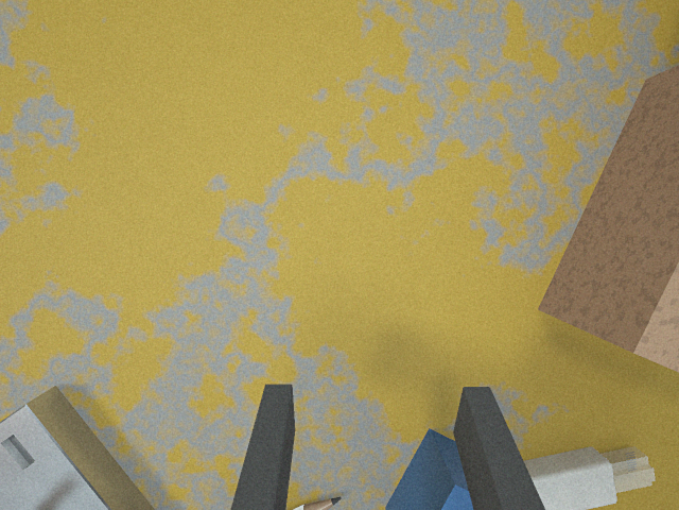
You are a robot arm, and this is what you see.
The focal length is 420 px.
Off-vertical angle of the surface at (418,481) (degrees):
0 degrees
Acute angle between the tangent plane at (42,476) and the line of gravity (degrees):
90 degrees
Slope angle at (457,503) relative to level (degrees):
0 degrees
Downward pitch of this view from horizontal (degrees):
84 degrees
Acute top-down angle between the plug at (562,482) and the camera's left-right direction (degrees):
12 degrees
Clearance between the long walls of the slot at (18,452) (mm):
5 mm
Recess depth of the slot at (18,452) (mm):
3 mm
